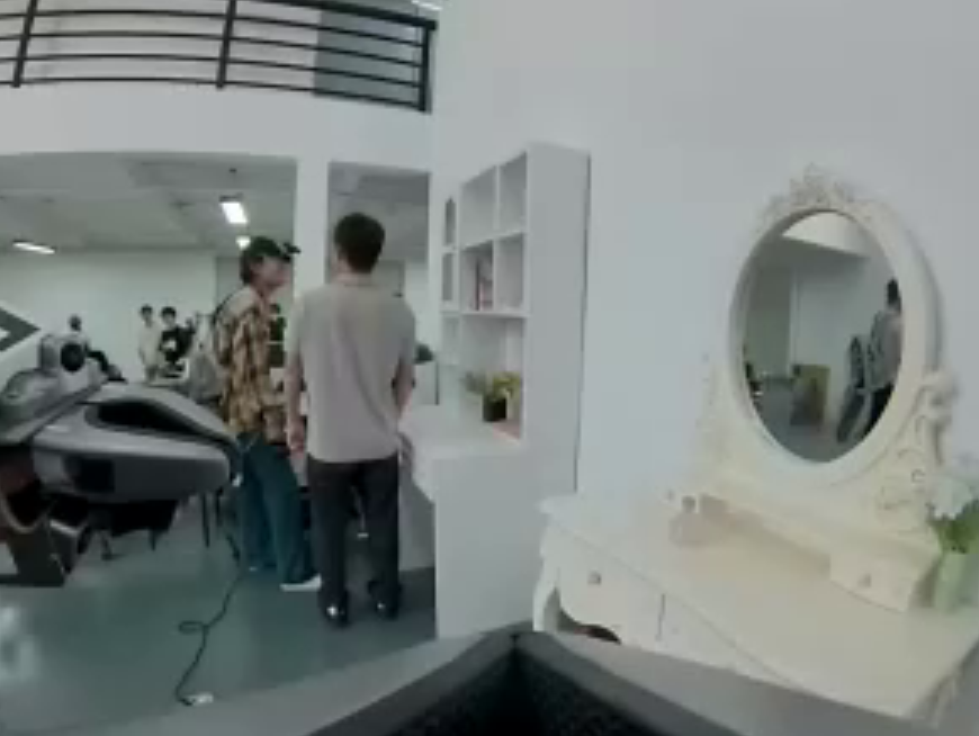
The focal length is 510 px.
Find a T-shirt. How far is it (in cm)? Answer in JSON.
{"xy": [352, 332], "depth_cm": 179.9}
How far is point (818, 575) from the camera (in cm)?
97.9
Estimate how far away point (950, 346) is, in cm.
80.1
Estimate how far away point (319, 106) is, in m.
3.175
